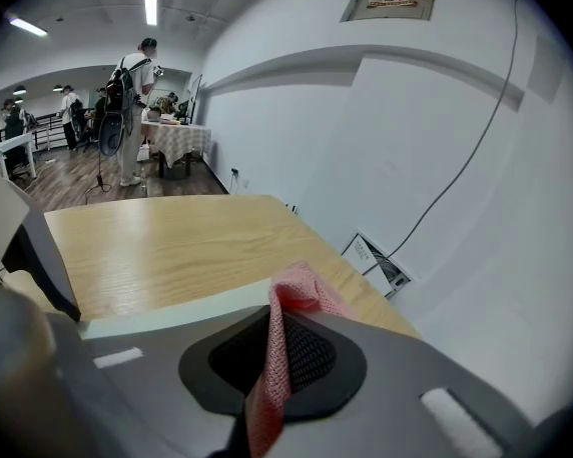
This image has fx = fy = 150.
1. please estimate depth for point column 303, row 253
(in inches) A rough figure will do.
11 in
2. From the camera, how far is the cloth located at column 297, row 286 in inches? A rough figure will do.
4 in
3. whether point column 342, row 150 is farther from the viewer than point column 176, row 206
Yes
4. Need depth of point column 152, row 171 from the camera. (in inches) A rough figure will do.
68 in
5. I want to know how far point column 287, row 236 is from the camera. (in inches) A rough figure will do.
12 in
